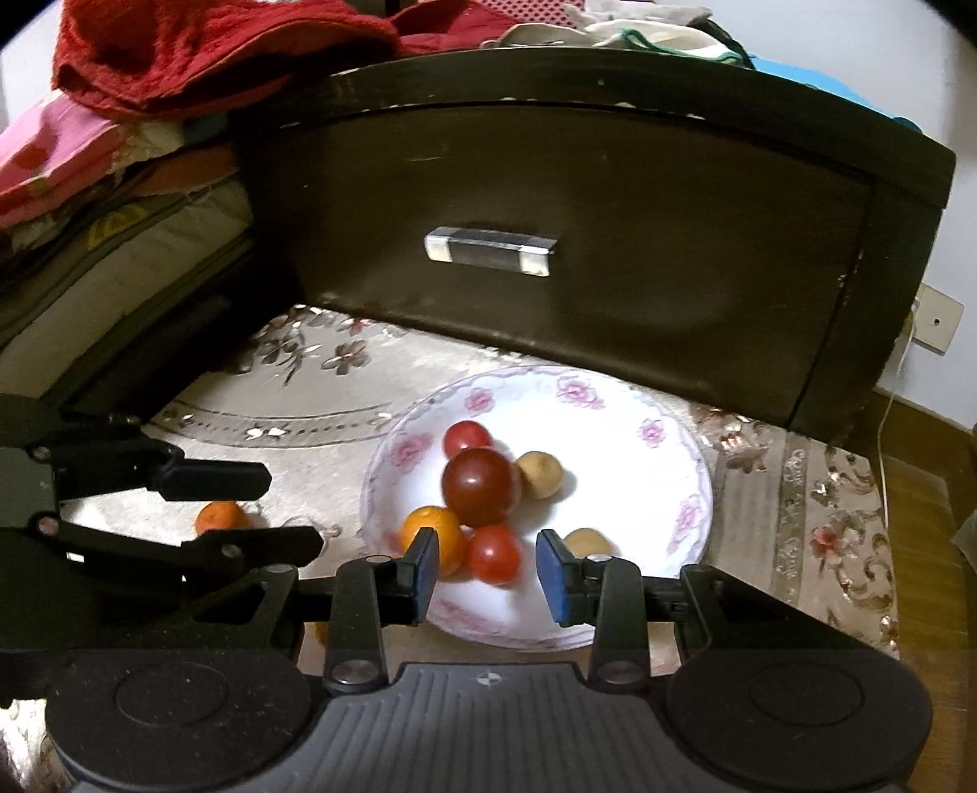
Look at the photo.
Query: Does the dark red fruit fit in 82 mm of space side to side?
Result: Yes.
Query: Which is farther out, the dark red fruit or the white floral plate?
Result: white floral plate
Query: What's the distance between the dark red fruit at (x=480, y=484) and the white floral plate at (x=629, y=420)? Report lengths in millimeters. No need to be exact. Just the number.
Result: 108
